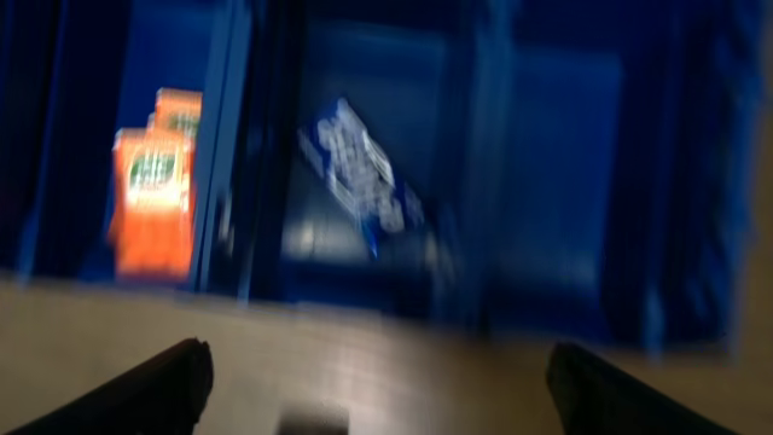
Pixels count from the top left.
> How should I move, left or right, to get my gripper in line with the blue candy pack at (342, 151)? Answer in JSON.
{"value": "left"}
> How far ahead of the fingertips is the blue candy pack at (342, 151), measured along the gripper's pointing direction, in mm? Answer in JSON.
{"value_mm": 135}
